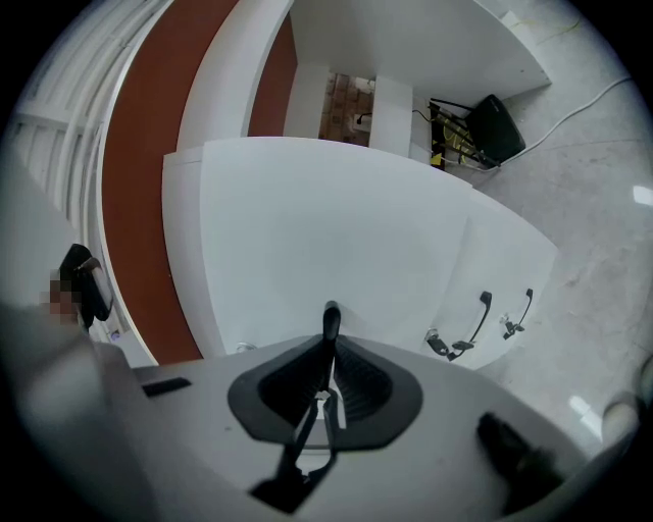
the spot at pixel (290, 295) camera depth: 97 mm.
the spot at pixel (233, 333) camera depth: 110 mm.
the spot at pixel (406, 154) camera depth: 462 mm.
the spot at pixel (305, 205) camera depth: 82 mm.
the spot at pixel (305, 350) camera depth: 80 mm.
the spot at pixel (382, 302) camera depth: 103 mm.
